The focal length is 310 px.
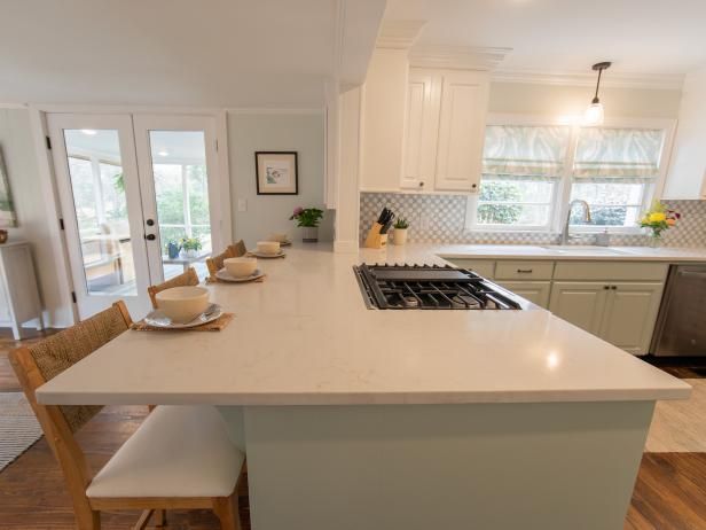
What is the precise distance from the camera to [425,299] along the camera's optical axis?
4.04 ft

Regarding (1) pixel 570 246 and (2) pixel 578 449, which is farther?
(1) pixel 570 246

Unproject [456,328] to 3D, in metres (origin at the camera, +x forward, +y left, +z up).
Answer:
(0.90, -0.30, -0.19)

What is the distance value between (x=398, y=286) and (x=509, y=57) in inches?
92.2

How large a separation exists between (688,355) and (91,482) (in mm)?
3928

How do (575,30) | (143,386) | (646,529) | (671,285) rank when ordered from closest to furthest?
(143,386), (646,529), (575,30), (671,285)

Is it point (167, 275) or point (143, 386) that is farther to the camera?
point (167, 275)

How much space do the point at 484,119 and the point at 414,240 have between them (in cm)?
113

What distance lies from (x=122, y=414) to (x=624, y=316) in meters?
3.75

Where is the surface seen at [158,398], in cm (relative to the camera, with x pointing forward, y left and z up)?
(59, 37, -25)

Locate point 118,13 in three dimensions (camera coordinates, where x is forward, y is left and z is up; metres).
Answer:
(1.48, 1.11, 1.20)

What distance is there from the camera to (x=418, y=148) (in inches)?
96.5

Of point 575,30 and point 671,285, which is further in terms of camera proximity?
point 671,285

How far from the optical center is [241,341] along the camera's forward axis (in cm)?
80

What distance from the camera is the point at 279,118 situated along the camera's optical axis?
9.91 feet

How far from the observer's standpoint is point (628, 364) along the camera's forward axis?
0.73 metres

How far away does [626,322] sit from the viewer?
257 centimetres

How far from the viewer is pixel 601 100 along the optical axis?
9.25ft

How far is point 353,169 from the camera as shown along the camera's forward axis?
6.84ft

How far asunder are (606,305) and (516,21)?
86.9 inches

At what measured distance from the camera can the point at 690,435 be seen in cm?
183

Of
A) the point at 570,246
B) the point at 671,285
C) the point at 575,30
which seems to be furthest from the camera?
the point at 570,246

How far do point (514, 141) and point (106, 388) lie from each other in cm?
329
